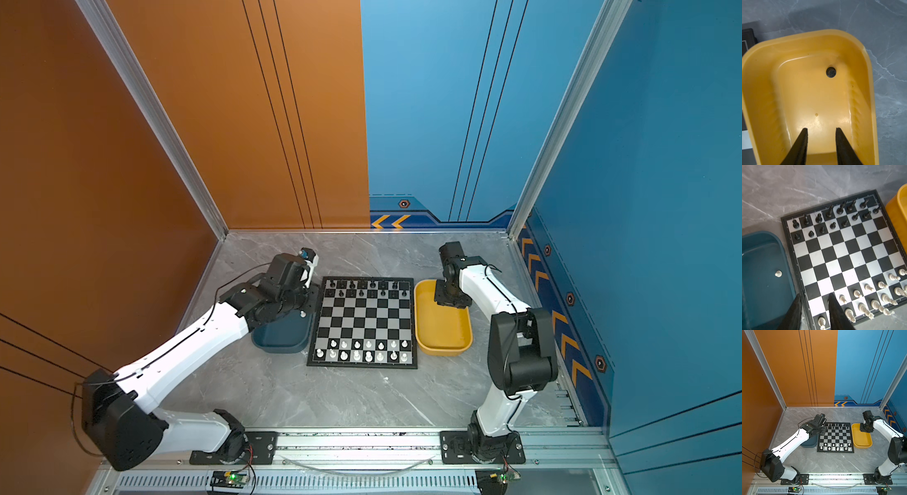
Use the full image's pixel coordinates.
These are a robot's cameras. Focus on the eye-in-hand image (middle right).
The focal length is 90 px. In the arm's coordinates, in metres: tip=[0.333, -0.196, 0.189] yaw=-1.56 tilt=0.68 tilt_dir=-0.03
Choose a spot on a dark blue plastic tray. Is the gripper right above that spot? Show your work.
Dark blue plastic tray: pixel (750, 264)
Where the gripper would land: (812, 280)
Gap right in the picture ~ -0.177 m
Gap up in the picture ~ 0.039 m
Picture right, in the arm's axes = (cos(yaw), sin(yaw)) = (cos(-1.56), sin(-1.56)) = (0.011, -1.000)
Picture up, in the arm's axes = (-sin(yaw), cos(yaw)) = (1.000, 0.011)
Move = gap right * picture right + gap up * picture up = -0.177 * (0.011, -1.000) + 0.039 * (1.000, 0.011) = (0.037, 0.177) m
Goal = tip + move = (0.333, -0.196) + (0.037, 0.177) = (0.370, -0.019) m
Distance to move = sqrt(0.037**2 + 0.177**2) = 0.181 m
Lined up (within 0.02 m)? 0.181 >= 0.02, so no
